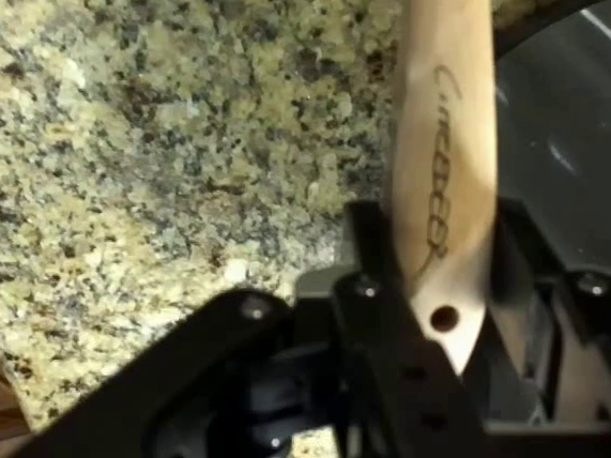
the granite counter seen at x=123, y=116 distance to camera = 35.2 cm
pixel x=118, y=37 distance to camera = 32.9 cm
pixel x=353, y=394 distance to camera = 10.4 cm
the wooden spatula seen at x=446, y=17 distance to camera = 16.0 cm
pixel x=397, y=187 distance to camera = 16.2 cm
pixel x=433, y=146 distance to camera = 16.0 cm
